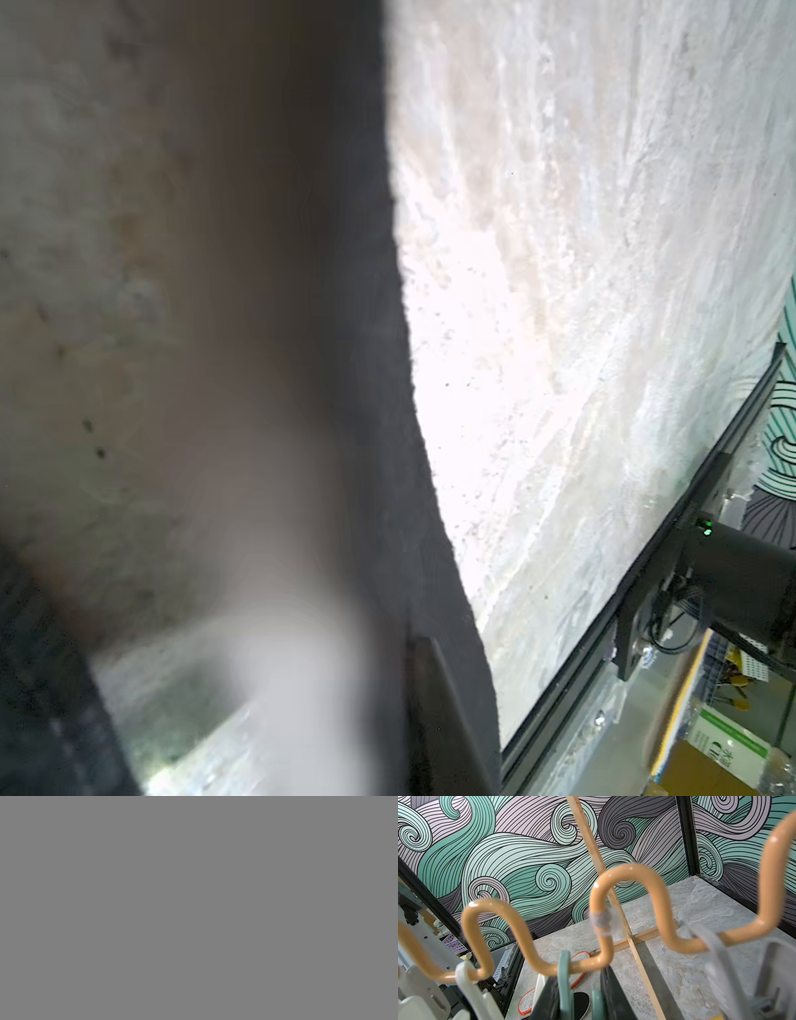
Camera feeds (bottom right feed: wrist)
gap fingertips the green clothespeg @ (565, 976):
2.3 centimetres
